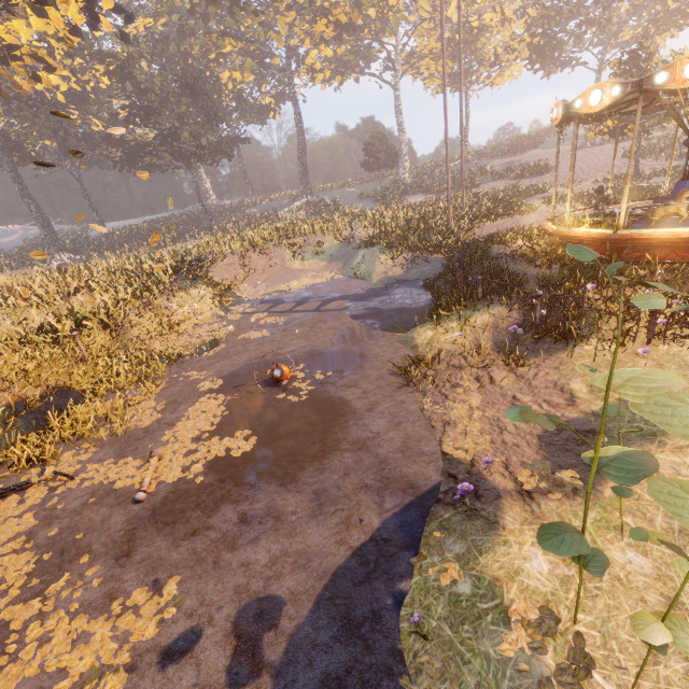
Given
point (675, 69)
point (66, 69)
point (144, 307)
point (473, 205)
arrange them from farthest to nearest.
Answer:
point (66, 69), point (473, 205), point (144, 307), point (675, 69)

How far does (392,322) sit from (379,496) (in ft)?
22.8

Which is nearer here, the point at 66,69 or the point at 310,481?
the point at 310,481

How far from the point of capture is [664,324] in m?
5.93

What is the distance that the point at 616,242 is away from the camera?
394 inches

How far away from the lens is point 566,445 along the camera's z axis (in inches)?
197

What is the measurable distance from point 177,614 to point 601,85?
14.2 metres

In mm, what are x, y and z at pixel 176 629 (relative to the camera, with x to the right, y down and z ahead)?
(-1823, 3082, 3729)

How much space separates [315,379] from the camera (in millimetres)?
8406

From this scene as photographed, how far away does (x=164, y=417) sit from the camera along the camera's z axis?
25.9 feet

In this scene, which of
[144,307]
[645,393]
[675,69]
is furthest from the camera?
[144,307]

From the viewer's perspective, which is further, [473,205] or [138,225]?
[138,225]

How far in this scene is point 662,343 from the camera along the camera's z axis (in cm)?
607

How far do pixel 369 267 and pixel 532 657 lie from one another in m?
15.8

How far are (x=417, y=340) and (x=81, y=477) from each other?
7.80m

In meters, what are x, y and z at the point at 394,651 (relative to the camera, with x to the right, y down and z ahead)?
(0.47, 2.90, 3.25)

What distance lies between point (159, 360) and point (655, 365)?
40.1 ft

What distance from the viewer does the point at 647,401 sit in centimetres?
213

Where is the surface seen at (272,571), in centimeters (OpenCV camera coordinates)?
(-86, 273, 415)

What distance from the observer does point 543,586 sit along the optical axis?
11.3 ft

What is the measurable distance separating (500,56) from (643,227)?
1669 inches

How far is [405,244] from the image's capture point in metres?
17.6
